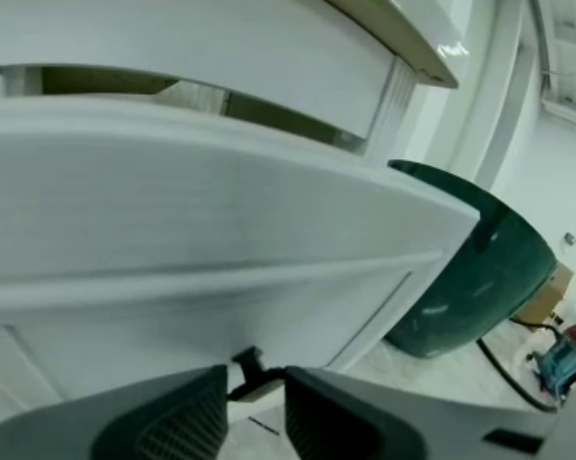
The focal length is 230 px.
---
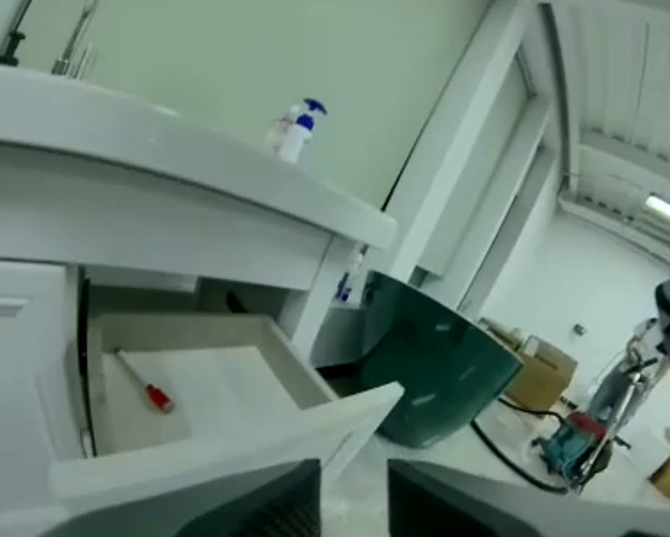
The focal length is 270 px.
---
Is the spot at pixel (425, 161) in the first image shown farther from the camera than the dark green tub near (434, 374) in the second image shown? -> Yes.
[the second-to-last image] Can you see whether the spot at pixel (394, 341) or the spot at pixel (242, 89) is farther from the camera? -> The spot at pixel (394, 341).
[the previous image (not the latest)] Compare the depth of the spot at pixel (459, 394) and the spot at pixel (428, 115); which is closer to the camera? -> The spot at pixel (459, 394).
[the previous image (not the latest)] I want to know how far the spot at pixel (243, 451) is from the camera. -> 0.406 m.
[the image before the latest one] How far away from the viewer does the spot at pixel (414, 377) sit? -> 0.765 m.
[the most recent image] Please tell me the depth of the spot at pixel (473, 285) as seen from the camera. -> 2.535 m.
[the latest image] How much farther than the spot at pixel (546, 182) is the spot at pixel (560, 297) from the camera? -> 0.539 m.
